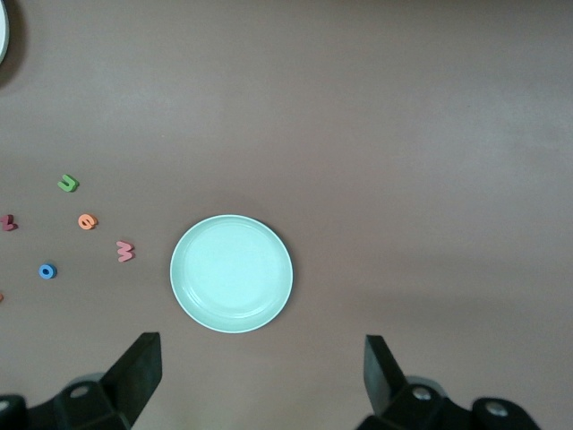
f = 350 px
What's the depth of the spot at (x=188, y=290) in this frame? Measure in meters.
0.582 meters
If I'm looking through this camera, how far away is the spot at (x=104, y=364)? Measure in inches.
24.4 inches
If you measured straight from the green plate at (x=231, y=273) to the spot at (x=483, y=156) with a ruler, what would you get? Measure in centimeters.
44.5 centimeters
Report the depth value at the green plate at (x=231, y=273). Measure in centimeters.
58.1 centimeters
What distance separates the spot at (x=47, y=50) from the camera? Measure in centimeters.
53.9 centimeters
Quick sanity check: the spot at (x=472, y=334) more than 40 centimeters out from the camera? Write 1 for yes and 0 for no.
1
